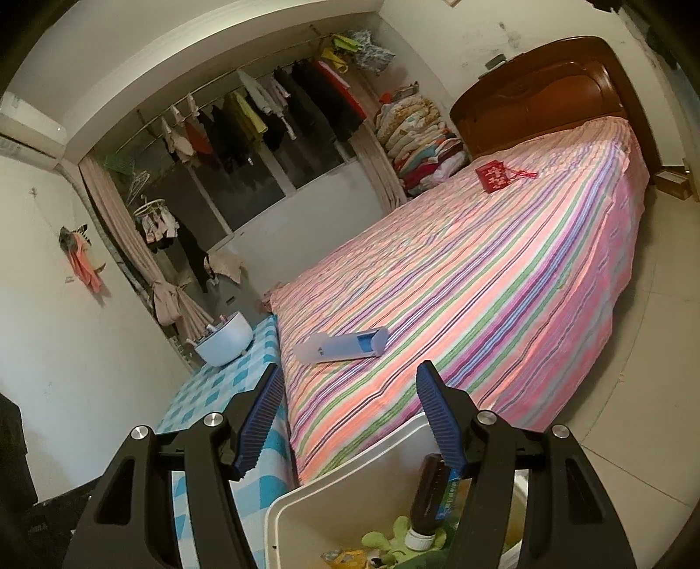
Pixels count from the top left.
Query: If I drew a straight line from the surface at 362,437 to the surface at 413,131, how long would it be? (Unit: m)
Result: 2.589m
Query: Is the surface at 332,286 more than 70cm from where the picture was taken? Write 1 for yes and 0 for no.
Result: 1
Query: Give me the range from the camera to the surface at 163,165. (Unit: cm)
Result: 181.7cm
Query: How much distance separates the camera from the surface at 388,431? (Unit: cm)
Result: 29.6cm
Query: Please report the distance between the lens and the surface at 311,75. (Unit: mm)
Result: 1885mm
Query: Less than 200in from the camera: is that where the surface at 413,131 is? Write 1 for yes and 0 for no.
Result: 1
